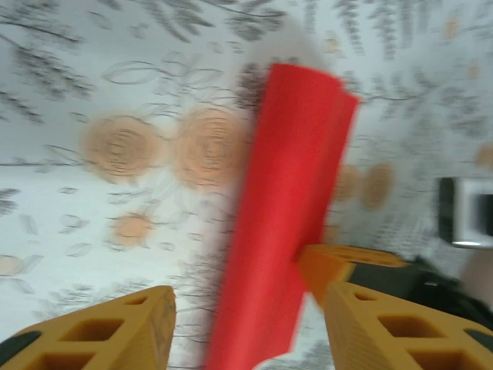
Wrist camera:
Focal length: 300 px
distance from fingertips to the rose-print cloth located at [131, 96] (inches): 3.6
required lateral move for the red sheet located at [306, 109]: right
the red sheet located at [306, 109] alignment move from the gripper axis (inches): right 1.1; up 1.7
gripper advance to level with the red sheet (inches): 2.9
